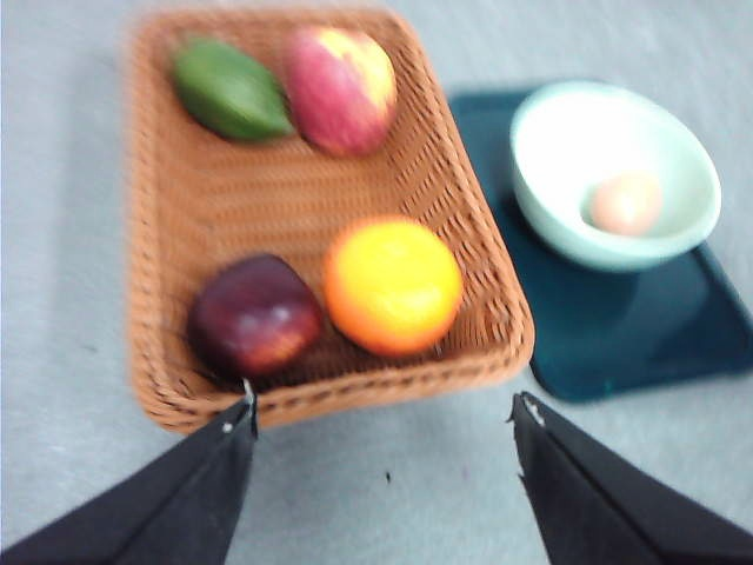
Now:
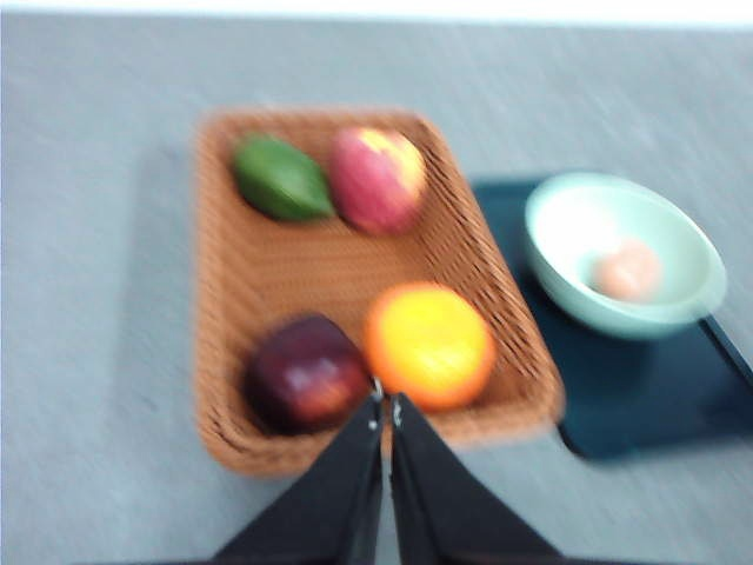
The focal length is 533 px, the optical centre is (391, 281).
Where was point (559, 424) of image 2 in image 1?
[530, 360]
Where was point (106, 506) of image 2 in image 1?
[47, 460]
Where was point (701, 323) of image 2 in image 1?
[693, 250]
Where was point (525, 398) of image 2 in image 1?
[491, 338]
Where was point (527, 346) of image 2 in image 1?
[498, 281]
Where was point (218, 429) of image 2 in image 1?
[154, 385]
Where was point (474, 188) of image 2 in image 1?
[452, 100]
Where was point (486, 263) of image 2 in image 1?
[459, 187]
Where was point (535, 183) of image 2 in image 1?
[525, 93]
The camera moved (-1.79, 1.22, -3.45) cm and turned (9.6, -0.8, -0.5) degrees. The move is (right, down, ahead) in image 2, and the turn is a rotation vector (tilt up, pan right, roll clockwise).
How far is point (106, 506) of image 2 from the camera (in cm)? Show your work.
In image 1: (47, 460)
Lens distortion: small
With the camera's turn undone = (47, 460) rotated by (-9.6, 0.8, 0.5) degrees = (30, 561)
Parallax in x = 30 - 106 = -76 px
Pixels from centre = 30 - 391 = -361 px
Depth = (focal length * move right - pixels from centre * move ahead) / parallax = (533 * (-1.79) - (-361) * (-3.45)) / (-76) = (-954.07 - 1245.45) / (-76) = -2199.52 / (-76) = 28.9 cm
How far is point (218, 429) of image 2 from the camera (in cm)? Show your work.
In image 1: (154, 385)
Lens distortion: small
With the camera's turn undone = (154, 385) rotated by (-9.6, 0.8, 0.5) degrees = (150, 479)
Parallax in x = 150 - 218 = -68 px
Pixels from centre = 150 - 391 = -241 px
Depth = (focal length * move right - pixels from centre * move ahead) / parallax = (533 * (-1.79) - (-241) * (-3.45)) / (-68) = (-954.07 - 831.45) / (-68) = -1785.52 / (-68) = 26.3 cm
